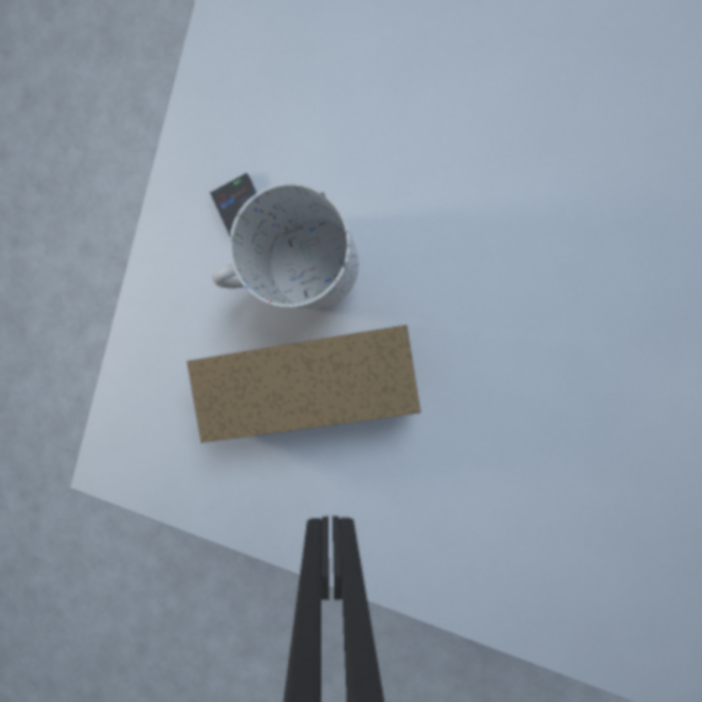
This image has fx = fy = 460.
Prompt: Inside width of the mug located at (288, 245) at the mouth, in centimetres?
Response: 8.8 cm.

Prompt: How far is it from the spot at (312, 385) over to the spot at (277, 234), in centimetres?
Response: 15.3 cm.

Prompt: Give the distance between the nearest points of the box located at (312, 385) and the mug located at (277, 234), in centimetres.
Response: 2.7 cm.

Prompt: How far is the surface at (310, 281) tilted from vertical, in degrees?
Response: 90°.

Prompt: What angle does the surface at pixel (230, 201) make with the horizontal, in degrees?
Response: 0°.

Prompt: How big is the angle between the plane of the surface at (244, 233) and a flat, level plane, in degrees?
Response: 89°.

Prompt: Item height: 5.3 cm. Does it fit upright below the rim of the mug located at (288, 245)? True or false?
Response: True.

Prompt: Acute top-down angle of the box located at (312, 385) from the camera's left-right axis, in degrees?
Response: 9°.

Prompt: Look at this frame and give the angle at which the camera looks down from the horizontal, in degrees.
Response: 84°.

